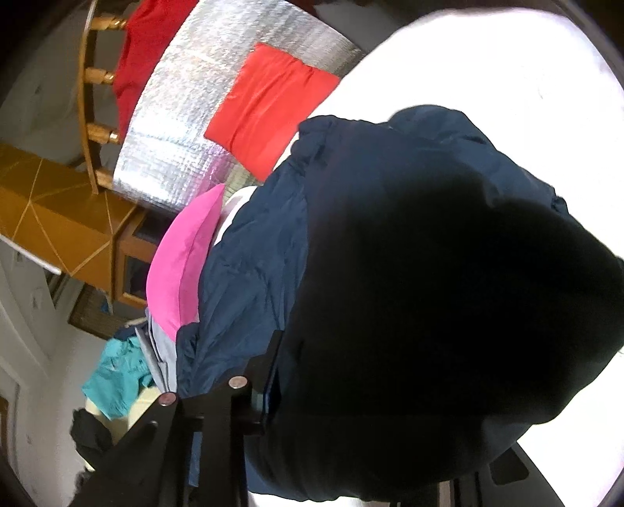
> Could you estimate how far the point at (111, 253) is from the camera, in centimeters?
around 70.0cm
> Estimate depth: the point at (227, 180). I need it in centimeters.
around 88.3cm
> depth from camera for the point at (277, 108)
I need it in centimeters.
around 54.2cm
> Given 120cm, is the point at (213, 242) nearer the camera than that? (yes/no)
yes
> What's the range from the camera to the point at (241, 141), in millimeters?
around 637mm
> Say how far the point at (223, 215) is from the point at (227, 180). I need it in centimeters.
around 42.9cm
